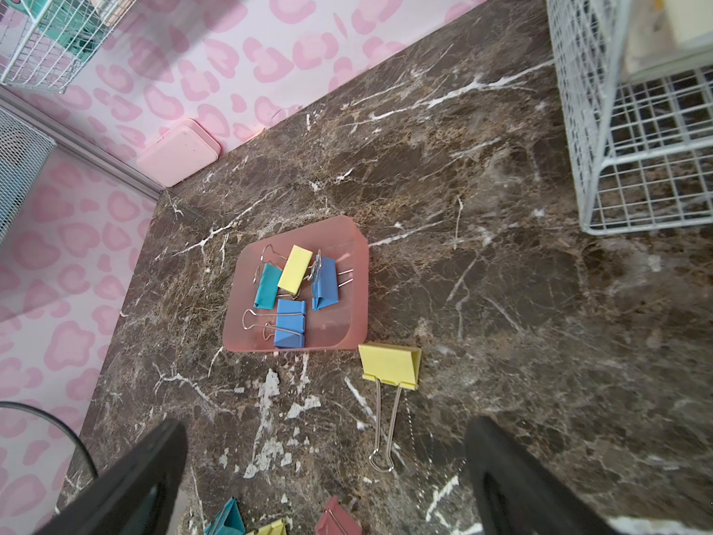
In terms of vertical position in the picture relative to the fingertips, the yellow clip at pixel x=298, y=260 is further up.
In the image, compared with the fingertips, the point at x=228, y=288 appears higher.
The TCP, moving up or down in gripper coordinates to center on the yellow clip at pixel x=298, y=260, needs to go 74 millimeters down.
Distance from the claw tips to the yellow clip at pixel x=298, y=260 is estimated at 273 millimeters.
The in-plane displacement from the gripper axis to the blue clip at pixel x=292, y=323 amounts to 34 millimeters left and 126 millimeters down.
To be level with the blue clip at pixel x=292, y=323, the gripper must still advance 217 millimeters.
